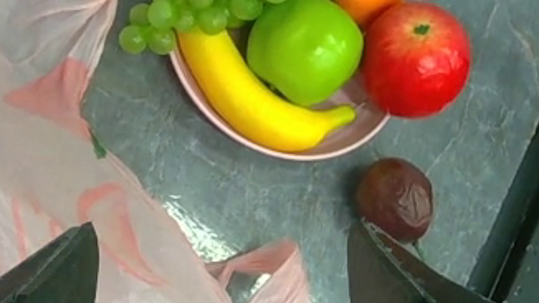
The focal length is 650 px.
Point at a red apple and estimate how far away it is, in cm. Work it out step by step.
Position in the image: (419, 52)
Edge pixels: (416, 2), (416, 116)
Size in the image = 116 - 2 = 114 px
True size ≈ 7.9 cm
Distance from the camera = focal length · true size / size in the image = 650 · 7.9 / 114 = 45.0 cm
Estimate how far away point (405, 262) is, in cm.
11.8
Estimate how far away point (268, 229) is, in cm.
47.4
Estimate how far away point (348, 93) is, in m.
0.503
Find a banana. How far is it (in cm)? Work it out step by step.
Position in the image: (263, 118)
Edge pixels: (181, 52), (323, 137)
Size in the image = √((323 - 181)² + (137 - 52)²) = 165 px
True size ≈ 11.7 cm
Distance from the camera = focal length · true size / size in the image = 650 · 11.7 / 165 = 46.1 cm
